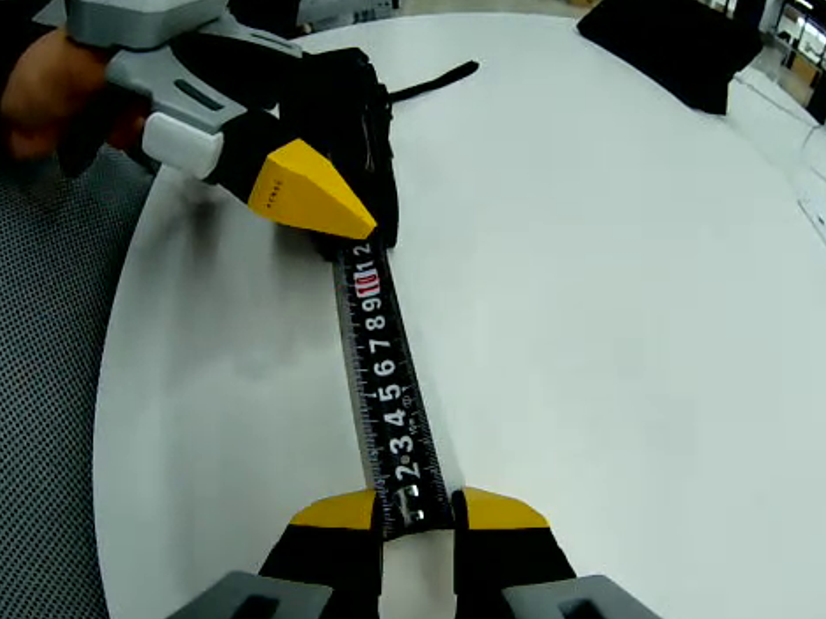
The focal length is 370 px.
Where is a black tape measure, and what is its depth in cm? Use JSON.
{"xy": [394, 431], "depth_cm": 11.1}
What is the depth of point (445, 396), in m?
0.143
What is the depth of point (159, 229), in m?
0.206
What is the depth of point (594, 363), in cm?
14.5
